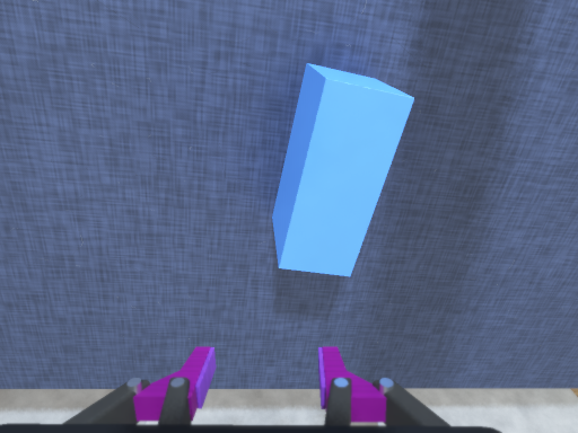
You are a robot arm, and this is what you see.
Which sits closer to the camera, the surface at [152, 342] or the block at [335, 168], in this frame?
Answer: The block at [335, 168]
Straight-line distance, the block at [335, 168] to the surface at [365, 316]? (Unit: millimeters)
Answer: 203mm
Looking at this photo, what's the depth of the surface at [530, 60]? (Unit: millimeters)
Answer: 260mm
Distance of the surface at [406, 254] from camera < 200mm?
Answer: No
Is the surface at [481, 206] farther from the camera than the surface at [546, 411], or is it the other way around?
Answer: The surface at [546, 411]
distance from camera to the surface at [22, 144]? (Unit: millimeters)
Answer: 253mm
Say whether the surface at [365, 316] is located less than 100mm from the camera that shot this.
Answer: No
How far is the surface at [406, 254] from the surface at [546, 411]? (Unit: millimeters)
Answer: 645mm
